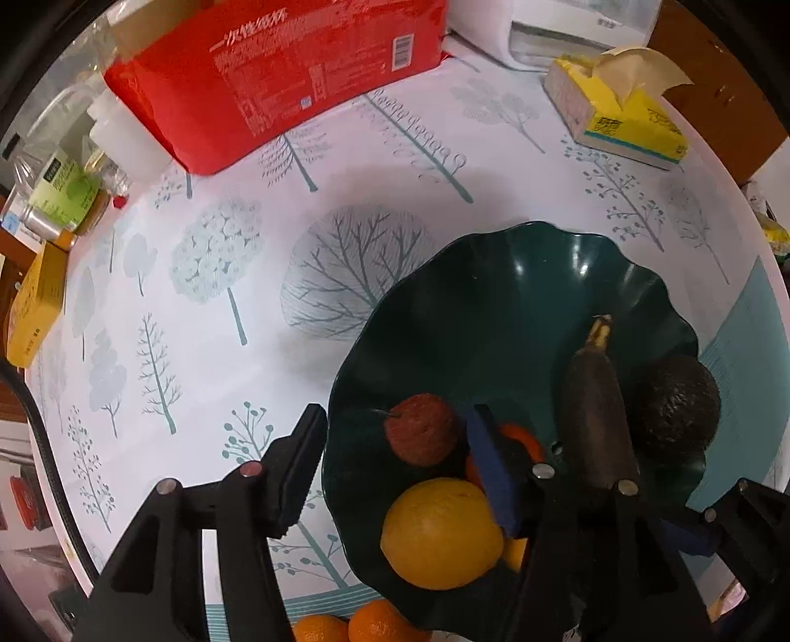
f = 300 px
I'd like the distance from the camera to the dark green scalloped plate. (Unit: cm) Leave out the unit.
15.5
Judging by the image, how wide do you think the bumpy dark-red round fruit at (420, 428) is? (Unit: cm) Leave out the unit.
3.3
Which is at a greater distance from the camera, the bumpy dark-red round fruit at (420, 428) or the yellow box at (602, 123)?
yellow box
